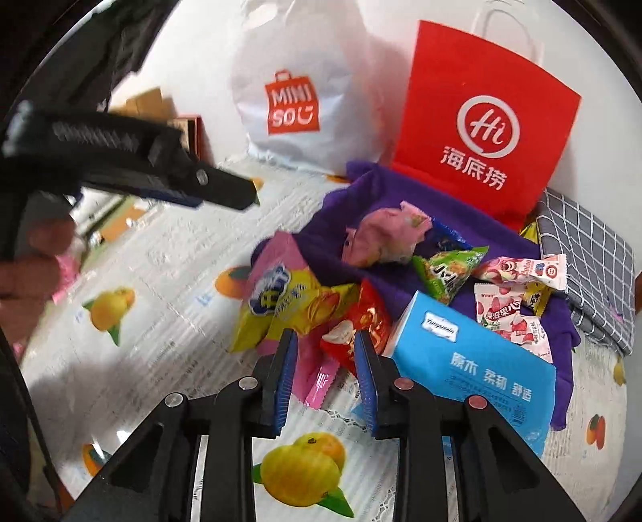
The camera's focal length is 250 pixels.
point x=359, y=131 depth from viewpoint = 0.30 m
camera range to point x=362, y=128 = 0.30 m
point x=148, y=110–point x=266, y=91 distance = 0.54 m
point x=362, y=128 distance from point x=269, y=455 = 0.38 m
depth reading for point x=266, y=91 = 0.29 m
